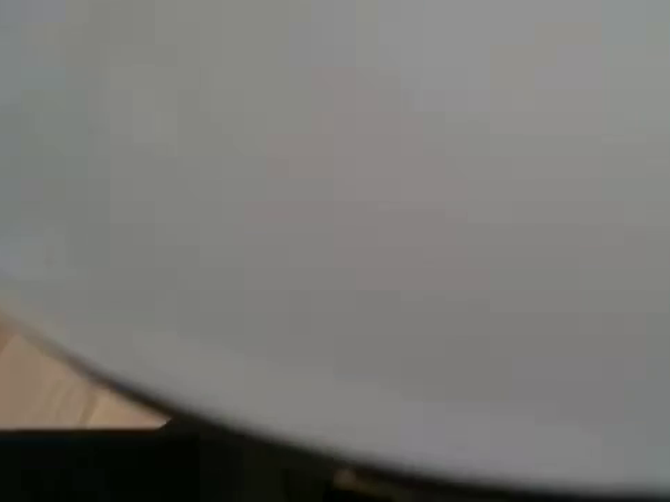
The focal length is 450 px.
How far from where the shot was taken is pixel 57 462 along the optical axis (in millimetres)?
38

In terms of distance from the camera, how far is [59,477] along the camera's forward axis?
38 mm

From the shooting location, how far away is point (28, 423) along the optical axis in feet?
0.94

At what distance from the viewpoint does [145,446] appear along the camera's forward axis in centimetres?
3.8
